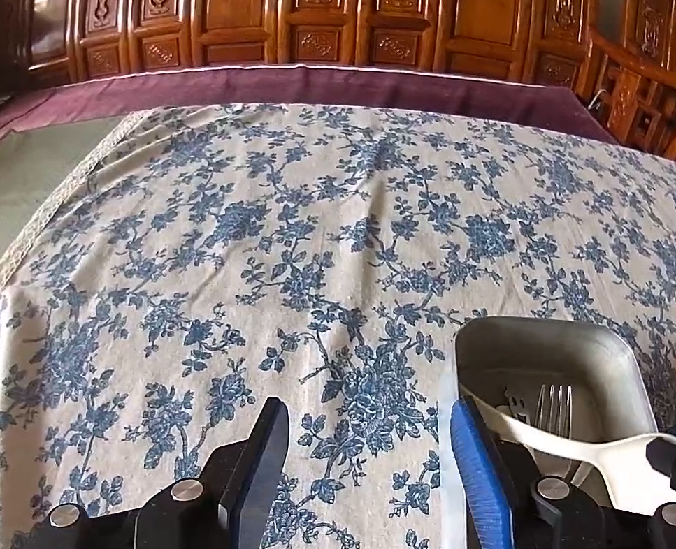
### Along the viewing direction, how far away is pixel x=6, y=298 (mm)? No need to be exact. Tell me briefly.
Roughly 306 millimeters.

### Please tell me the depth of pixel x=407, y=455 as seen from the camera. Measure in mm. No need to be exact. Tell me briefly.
About 232 millimeters.

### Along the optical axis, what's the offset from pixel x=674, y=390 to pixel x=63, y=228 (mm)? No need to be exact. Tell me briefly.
129 millimeters, approximately.

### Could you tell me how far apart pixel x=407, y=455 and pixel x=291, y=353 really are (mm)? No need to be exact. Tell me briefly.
Close to 103 millimeters.

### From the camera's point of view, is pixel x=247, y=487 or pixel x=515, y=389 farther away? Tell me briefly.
Pixel x=515, y=389 is further away.

